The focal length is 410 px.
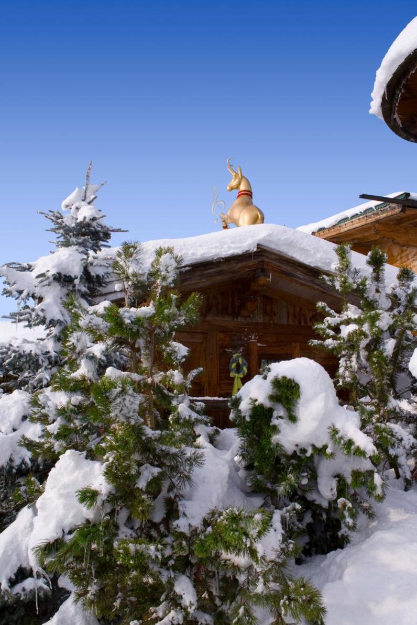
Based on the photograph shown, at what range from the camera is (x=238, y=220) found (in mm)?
10027

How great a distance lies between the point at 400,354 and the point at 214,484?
98.2 inches

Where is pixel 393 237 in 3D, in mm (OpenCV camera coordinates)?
(5095, -2072, 11171)

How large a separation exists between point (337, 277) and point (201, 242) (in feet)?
6.65

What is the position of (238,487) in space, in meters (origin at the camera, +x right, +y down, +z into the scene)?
(0.26, 1.54, 3.61)

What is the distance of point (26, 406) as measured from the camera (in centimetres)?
395

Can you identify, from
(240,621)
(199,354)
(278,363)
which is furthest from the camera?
(199,354)

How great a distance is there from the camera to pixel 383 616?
99.7 inches

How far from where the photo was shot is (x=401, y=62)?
11.2 feet

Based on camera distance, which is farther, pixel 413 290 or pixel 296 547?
pixel 413 290

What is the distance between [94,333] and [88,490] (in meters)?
1.03

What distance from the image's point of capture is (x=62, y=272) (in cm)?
451

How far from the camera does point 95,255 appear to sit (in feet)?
15.2

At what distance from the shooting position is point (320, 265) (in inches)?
225

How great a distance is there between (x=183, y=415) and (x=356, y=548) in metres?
1.77

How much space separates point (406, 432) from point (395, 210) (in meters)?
7.44

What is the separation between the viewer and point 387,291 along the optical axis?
535 centimetres

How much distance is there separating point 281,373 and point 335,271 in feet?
6.32

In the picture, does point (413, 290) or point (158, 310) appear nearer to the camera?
point (158, 310)

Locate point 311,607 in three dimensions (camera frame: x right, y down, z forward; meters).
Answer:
(0.59, 1.68, 2.35)

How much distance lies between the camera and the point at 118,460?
2671mm

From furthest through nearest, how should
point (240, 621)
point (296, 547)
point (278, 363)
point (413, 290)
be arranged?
1. point (413, 290)
2. point (278, 363)
3. point (296, 547)
4. point (240, 621)

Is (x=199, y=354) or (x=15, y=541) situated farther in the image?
(x=199, y=354)
